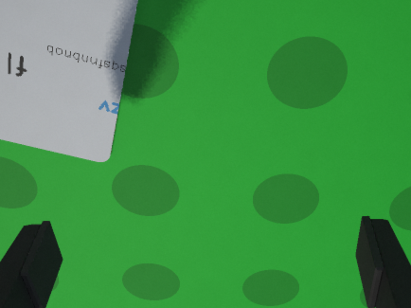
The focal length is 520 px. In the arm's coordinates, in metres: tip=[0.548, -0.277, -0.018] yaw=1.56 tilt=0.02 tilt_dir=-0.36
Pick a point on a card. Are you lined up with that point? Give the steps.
Card: at (34, 50)
Spot straight below the gripper: (213, 154)
Offset right in the picture ≈ -0.041 m
Offset up in the picture ≈ 0.033 m
Picture right, in the arm's axes = (cos(yaw), sin(yaw)) = (cos(1.56), sin(1.56)) = (0.011, 1.000)
Picture up, in the arm's axes = (-sin(yaw), cos(yaw)) = (-1.000, 0.011)
Move = offset right · picture right + offset up · picture up = -0.041 · (0.011, 1.000) + 0.033 · (-1.000, 0.011) = (-0.033, -0.041) m
New position = tip + move = (0.548, -0.277) + (-0.033, -0.041) = (0.515, -0.318) m
Length of the move = √((-0.033)² + (-0.041)²) = 0.053 m
Lined up (within 0.02 m)? 0.053 ≥ 0.02, so no
